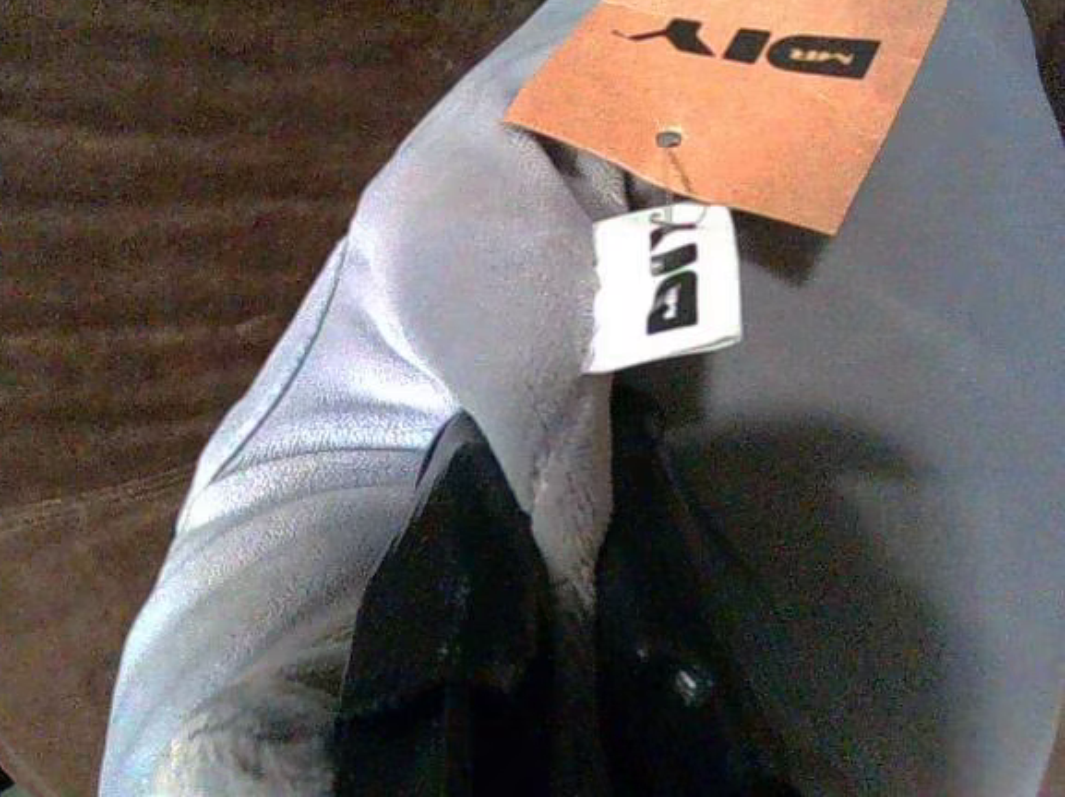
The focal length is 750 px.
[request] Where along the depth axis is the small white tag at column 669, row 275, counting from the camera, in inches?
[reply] 3.2 inches or so.
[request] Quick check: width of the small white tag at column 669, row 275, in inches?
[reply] I'd estimate 0.6 inches.
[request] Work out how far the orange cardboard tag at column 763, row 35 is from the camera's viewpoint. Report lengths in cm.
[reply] Approximately 10.8 centimeters.
